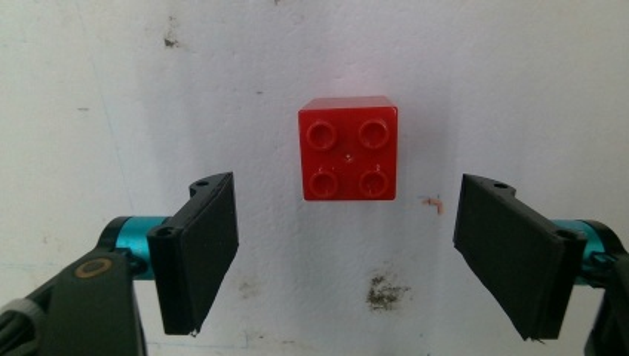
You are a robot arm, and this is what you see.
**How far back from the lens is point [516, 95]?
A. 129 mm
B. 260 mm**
A

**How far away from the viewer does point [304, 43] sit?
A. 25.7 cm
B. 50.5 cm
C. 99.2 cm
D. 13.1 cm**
D

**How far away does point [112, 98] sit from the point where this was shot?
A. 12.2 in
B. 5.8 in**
B

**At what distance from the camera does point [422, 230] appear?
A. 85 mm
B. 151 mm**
B

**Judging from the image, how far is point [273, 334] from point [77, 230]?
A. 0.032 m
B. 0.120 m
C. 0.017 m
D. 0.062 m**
B

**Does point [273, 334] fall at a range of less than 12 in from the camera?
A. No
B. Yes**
B

